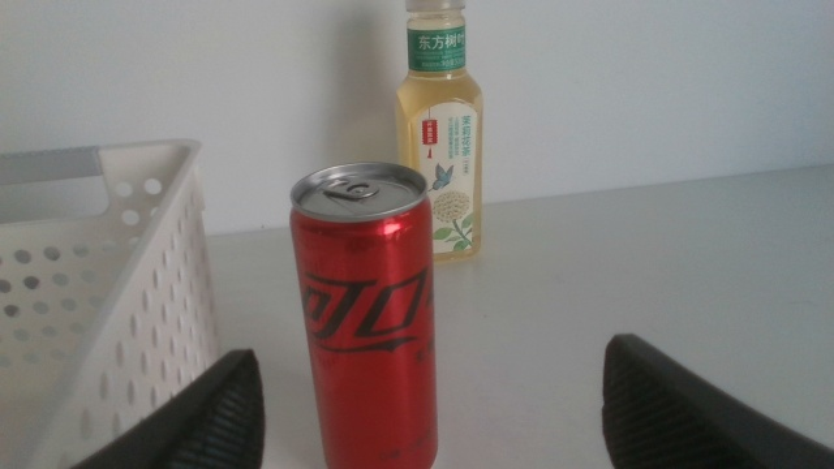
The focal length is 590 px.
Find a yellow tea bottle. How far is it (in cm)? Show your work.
Position in the image: (443, 130)
Opposite edges: (398, 131), (481, 131)
Size in the image = 481 - 398 = 83 px
True size ≈ 6.1 cm
Distance from the camera = focal length × true size / size in the image = 590 × 6.1 / 83 = 43.4 cm
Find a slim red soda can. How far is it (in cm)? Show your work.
Position in the image: (369, 331)
Opposite edges: (304, 319), (433, 313)
Size in the image = √((433 - 304)² + (319 - 313)²) = 129 px
True size ≈ 5.4 cm
Distance from the camera = focal length × true size / size in the image = 590 × 5.4 / 129 = 24.7 cm
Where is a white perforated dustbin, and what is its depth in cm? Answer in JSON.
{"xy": [90, 293], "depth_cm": 35.1}
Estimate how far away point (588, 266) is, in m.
0.471
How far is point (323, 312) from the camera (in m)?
0.232
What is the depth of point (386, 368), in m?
0.244
